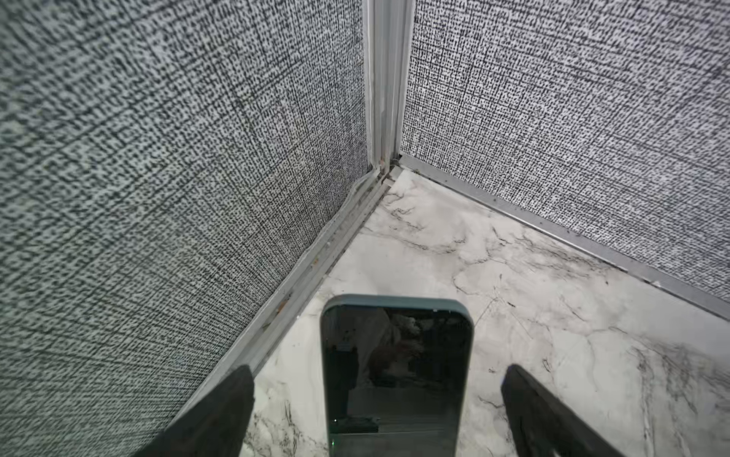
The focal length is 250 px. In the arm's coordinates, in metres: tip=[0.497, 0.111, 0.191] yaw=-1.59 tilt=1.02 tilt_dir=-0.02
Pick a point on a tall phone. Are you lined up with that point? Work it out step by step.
Tall phone: at (396, 343)
Spot straight below the gripper: (372, 388)
Offset right in the picture ≈ 0.011 m
Offset up in the picture ≈ 0.015 m
Picture right, in the arm's axes = (cos(yaw), sin(yaw)) = (cos(-1.59), sin(-1.59)) = (-0.019, -1.000)
Picture up, in the arm's axes = (-sin(yaw), cos(yaw)) = (1.000, -0.019)
Move = offset right × picture right + offset up × picture up = 0.011 × (-0.019, -1.000) + 0.015 × (1.000, -0.019) = (0.015, -0.011) m
Target = tip + move = (0.497, 0.111) + (0.015, -0.011) = (0.512, 0.100) m
Length of the move = √(0.015² + (-0.011)²) = 0.019 m
Lined up (within 0.02 m)? 0.019 < 0.02, so yes
